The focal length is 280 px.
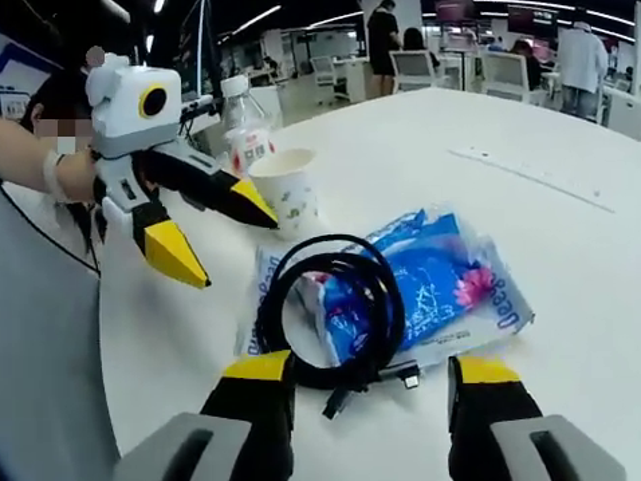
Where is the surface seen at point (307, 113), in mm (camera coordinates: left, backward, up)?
(243, -3949, 1901)

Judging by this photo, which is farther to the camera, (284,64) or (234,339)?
(284,64)

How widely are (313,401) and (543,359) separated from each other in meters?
0.163

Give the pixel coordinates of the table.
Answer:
(624, 268)

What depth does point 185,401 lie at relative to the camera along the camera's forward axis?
0.177m

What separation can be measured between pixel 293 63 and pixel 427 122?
571.2 centimetres

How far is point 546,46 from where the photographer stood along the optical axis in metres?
1.689

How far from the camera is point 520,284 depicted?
19.4 cm

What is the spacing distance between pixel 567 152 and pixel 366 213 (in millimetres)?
441

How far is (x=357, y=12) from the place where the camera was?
4.559 m

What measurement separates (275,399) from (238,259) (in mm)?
239

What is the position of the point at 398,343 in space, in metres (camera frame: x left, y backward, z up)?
(-0.046, -0.158, -0.063)

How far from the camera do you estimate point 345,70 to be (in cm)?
378.5

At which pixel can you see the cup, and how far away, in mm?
[287, 186], 264 mm

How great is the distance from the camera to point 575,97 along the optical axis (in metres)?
1.398

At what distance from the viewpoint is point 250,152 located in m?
0.305

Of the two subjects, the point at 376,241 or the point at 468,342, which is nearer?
the point at 468,342

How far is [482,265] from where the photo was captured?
0.188m

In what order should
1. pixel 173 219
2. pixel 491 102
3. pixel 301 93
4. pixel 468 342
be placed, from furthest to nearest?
pixel 301 93 > pixel 491 102 > pixel 173 219 > pixel 468 342
